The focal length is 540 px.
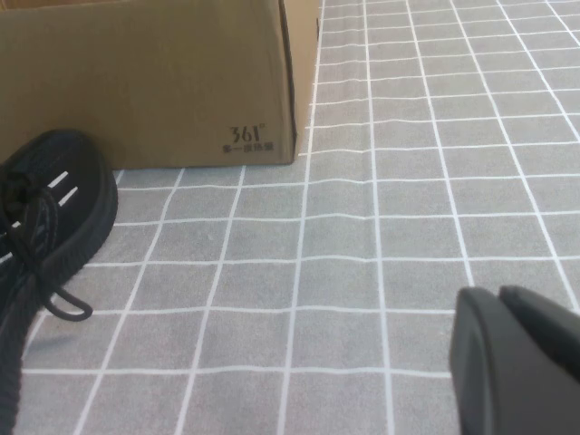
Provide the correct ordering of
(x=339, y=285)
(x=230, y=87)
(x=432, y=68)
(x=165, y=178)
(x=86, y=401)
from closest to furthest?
1. (x=86, y=401)
2. (x=339, y=285)
3. (x=230, y=87)
4. (x=165, y=178)
5. (x=432, y=68)

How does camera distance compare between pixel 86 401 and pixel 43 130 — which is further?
pixel 43 130

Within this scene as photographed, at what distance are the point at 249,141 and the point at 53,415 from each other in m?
0.215

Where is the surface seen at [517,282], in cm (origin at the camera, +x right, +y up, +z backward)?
(12.8, -3.2, -30.1)

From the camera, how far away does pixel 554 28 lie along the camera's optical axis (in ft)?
1.799

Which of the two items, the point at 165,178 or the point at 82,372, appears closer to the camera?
the point at 82,372

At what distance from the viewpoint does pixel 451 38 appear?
1.815 ft

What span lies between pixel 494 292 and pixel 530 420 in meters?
0.229

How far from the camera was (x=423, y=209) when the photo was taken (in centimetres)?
35.5

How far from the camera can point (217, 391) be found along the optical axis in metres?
0.265

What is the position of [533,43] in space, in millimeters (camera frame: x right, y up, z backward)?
(241, 173, -527)

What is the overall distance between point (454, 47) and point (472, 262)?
301 millimetres

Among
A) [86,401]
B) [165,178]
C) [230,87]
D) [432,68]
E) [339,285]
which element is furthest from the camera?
[432,68]

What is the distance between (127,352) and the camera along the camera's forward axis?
28.9 centimetres

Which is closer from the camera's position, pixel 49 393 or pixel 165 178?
pixel 49 393

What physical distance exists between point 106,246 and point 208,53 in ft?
0.460

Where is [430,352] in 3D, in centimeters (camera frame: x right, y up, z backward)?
(7.3, -6.4, -27.1)

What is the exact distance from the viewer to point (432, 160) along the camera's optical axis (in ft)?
1.297

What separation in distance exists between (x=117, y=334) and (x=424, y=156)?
245 mm

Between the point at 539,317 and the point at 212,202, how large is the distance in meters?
0.300

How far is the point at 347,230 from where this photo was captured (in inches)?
13.61

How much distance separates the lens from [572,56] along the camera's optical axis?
19.57 inches

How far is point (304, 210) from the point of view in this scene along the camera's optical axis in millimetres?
366
